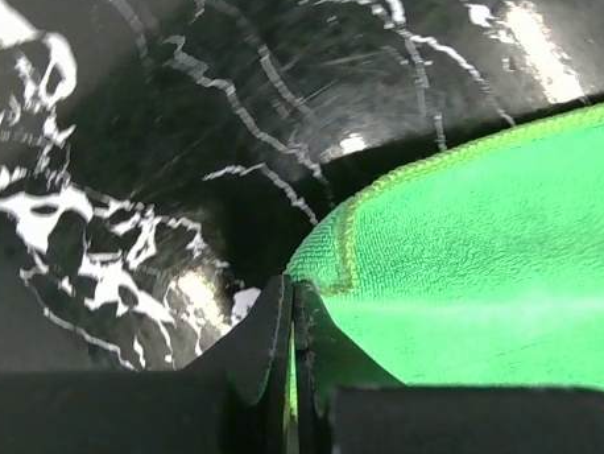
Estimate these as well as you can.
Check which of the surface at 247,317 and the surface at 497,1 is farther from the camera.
the surface at 497,1

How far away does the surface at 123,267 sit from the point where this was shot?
7.5 inches

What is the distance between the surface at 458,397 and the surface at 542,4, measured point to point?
7.4 inches

